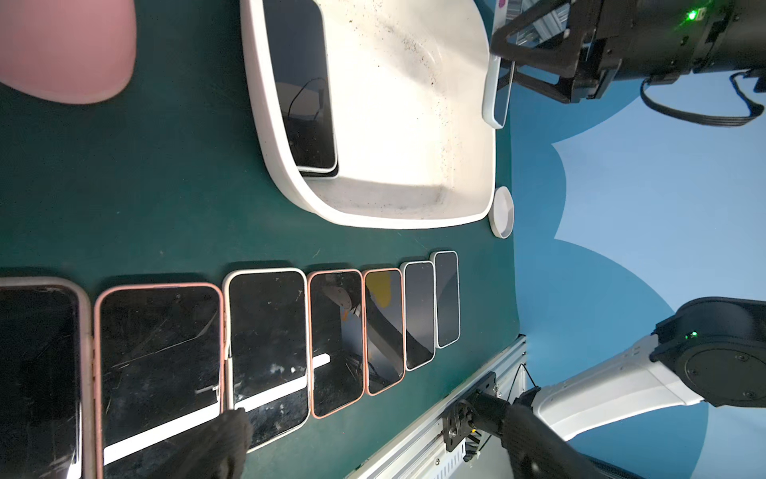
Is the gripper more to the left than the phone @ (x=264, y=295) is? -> no
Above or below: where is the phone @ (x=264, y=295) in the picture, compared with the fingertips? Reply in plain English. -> The phone @ (x=264, y=295) appears above the fingertips in the picture.
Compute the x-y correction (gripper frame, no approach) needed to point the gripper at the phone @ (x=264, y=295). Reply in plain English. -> The sideways and vertical offset from the gripper's axis to the phone @ (x=264, y=295) is 10.4cm left and 5.4cm down.
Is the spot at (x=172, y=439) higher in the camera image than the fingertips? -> No.
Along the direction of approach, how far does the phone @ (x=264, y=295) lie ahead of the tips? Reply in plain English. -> Moving straight along its axis, the tool tip reaches the level of the phone @ (x=264, y=295) after 14.2cm.
